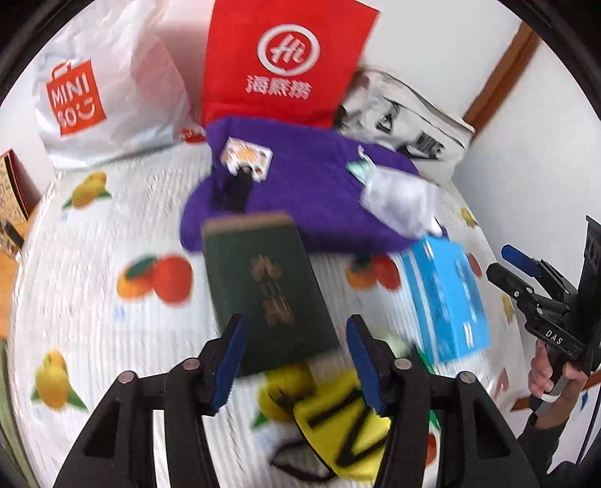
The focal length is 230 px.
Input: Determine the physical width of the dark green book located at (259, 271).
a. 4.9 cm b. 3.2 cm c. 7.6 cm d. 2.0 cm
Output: c.
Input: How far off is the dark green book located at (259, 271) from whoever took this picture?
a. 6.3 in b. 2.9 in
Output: a.
